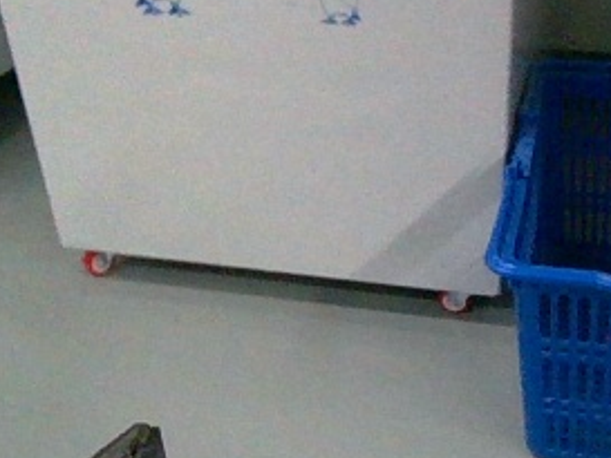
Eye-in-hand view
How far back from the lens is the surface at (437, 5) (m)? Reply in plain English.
Looks like 0.798 m.
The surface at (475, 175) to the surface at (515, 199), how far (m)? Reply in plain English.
Close to 0.102 m.
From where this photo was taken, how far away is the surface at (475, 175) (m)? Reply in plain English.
0.871 m.
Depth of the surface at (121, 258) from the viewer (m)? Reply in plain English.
That's 1.123 m.
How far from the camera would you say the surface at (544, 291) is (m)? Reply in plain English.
Around 0.685 m.
